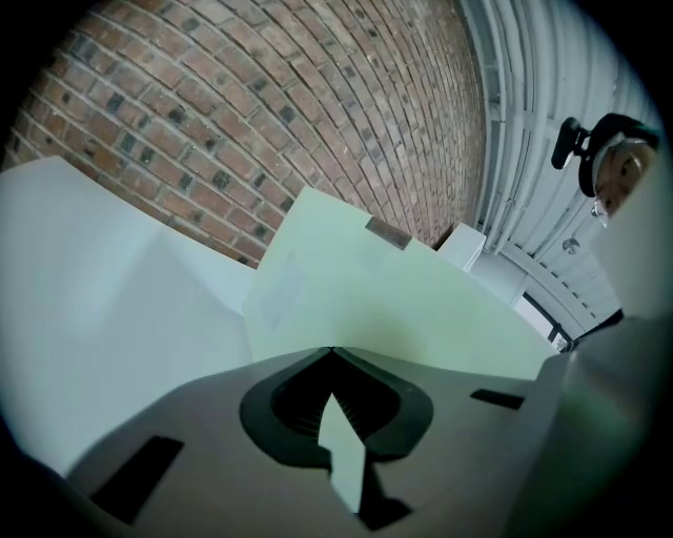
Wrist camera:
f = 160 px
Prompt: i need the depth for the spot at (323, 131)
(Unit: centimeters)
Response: I'd estimate 36.5 cm.

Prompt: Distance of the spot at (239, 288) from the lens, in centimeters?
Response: About 35.8 cm from the camera.

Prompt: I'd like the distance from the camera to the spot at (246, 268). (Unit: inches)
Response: 18.1 in, roughly.

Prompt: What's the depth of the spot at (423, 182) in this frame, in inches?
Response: 27.7 in from the camera.

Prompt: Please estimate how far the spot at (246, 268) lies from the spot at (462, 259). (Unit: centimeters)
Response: It's about 142.5 cm.

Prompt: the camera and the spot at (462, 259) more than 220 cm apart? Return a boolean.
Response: False

